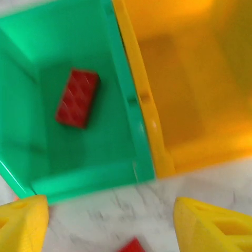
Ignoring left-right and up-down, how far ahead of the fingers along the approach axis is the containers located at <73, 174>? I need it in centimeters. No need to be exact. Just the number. 8
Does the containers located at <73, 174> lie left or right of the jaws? left
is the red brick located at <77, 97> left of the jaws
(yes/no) yes
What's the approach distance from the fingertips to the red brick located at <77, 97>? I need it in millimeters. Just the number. 144
